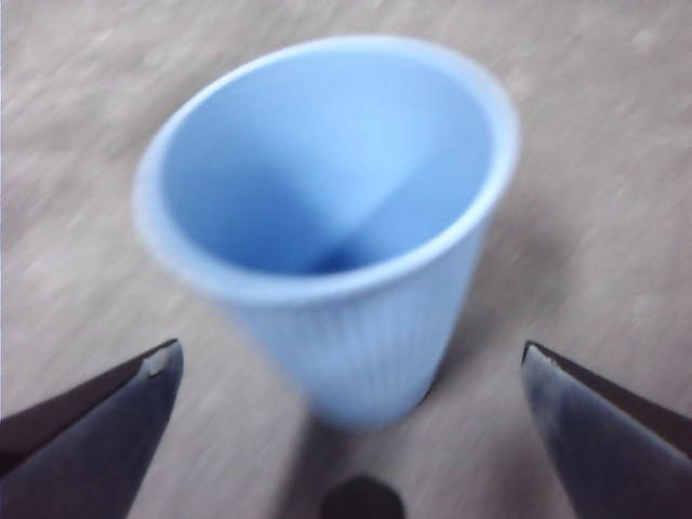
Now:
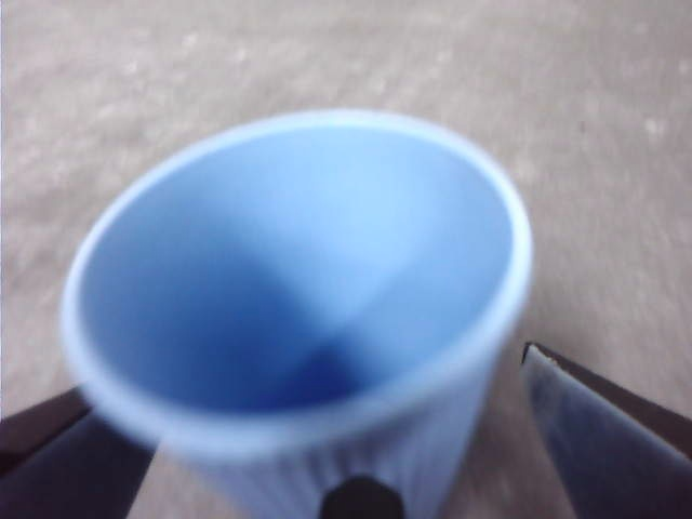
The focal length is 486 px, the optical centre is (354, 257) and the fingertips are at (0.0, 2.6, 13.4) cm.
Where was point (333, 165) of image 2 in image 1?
[343, 88]
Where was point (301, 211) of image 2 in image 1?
[314, 129]
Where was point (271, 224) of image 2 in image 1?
[290, 141]
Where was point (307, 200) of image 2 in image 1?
[320, 119]
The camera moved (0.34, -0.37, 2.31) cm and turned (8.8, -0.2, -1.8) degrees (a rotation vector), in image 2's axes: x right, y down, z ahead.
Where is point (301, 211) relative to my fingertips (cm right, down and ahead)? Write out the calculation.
In image 1: (314, 129)
Lens distortion: small
Without the rotation = (314, 129) rotated by (-8.8, 0.2, 1.8) degrees = (320, 205)
Disparity in x = 320 - 301 = 19 px
Pixels from centre = 320 - 354 = -34 px
Depth = (focal length * move right - pixels from centre * move ahead) / disparity = (486 * 0.34 - (-34) * 2.31) / 19 = (165.24 - (-78.54)) / 19 = 243.78 / 19 = 12.8 cm
Right of the camera = (x - centre x) * depth / focal length = (301 - 354) * 12.8 / 486 = -1.4 cm
Down from the camera = (y - centre y) * depth / focal length = (211 - 257) * 12.8 / 486 = -1.2 cm
From the fingertips = (right, down, depth) - fingertips = (-1.4, -1.2, 12.8) - (0.0, 2.6, 13.4) = (-1.4, -3.8, -0.6) cm
Would the fingertips close on that exact spot? no
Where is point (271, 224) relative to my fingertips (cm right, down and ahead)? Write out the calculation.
In image 1: (290, 141)
Lens distortion: small
Without the rotation = (290, 141) rotated by (-8.8, 0.2, 1.8) degrees = (296, 216)
Disparity in x = 296 - 271 = 25 px
Pixels from centre = 296 - 354 = -58 px
Depth = (focal length * move right - pixels from centre * move ahead) / disparity = (486 * 0.34 - (-58) * 2.31) / 25 = (165.24 - (-133.98)) / 25 = 299.22 / 25 = 12.0 cm
Right of the camera = (x - centre x) * depth / focal length = (271 - 354) * 12.0 / 486 = -2.0 cm
Down from the camera = (y - centre y) * depth / focal length = (224 - 257) * 12.0 / 486 = -0.8 cm
From the fingertips = (right, down, depth) - fingertips = (-2.0, -0.8, 12.0) - (0.0, 2.6, 13.4) = (-2.0, -3.4, -1.4) cm
Would the fingertips close on that exact spot? no
